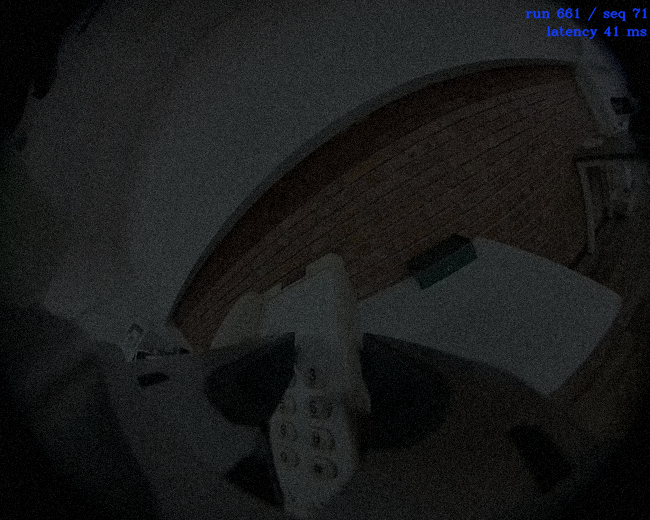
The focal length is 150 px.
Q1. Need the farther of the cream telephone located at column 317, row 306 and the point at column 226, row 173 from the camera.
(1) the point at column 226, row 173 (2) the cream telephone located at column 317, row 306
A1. 1

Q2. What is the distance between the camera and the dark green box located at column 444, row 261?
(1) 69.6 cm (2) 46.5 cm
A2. 2

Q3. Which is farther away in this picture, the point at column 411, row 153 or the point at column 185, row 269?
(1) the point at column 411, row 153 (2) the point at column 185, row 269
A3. 2

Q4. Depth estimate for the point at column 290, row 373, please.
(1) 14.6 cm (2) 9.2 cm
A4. 2

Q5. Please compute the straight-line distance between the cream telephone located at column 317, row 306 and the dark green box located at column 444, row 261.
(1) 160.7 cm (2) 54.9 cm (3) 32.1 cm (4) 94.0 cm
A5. 2

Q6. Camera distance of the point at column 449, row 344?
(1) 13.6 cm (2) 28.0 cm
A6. 2

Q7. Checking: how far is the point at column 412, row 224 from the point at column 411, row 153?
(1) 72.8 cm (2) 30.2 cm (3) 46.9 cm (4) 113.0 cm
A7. 2

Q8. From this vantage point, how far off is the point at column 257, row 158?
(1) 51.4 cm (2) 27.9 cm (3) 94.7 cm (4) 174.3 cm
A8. 1

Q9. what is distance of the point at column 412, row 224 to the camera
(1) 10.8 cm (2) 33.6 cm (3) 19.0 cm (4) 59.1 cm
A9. 4

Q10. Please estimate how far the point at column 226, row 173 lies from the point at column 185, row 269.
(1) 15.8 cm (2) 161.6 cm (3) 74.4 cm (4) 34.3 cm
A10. 3

